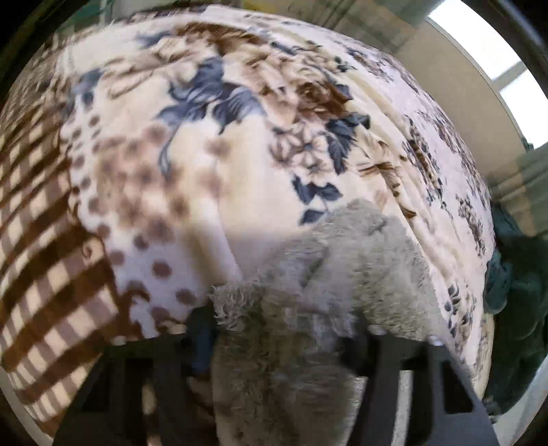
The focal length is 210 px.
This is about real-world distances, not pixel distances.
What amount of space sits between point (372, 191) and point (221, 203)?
174 millimetres

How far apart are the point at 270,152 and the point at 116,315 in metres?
0.173

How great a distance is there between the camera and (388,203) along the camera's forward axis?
0.231 meters

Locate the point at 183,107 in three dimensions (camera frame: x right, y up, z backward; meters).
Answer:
(-0.082, 0.112, -0.152)

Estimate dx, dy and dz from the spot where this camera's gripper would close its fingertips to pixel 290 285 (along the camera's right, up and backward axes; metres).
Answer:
(0.009, 0.007, 0.024)

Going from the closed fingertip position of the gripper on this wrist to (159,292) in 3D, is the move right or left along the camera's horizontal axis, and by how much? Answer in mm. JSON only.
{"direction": "left", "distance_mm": 69}

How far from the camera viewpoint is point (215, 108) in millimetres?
167

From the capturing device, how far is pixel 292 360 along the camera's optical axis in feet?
0.305

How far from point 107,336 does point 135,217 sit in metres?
0.079

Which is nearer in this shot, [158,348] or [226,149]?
[158,348]

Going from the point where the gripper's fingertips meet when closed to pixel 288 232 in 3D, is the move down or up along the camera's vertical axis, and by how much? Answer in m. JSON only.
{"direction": "up", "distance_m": 0.035}

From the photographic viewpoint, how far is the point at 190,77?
0.545 ft

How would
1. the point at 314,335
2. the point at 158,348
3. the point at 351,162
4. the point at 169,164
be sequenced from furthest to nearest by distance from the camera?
the point at 351,162, the point at 169,164, the point at 314,335, the point at 158,348

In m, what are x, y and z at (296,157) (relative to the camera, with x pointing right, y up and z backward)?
(0.020, 0.069, -0.187)

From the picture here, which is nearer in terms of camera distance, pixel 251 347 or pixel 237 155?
pixel 251 347

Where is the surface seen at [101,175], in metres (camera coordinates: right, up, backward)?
(-0.123, 0.041, -0.108)

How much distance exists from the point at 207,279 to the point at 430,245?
0.313 meters

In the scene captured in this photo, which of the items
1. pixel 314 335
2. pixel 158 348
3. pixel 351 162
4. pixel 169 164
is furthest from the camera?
pixel 351 162

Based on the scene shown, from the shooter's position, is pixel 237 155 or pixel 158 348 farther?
pixel 237 155

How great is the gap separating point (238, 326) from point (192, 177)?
10.4 centimetres

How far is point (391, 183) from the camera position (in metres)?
0.250

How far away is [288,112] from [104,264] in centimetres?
22.2

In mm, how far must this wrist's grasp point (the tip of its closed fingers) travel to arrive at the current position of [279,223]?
50

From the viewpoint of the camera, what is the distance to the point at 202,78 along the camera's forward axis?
0.172 meters

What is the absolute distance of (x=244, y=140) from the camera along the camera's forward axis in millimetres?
168

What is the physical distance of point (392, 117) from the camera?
0.330 metres

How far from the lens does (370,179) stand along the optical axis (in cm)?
22.9
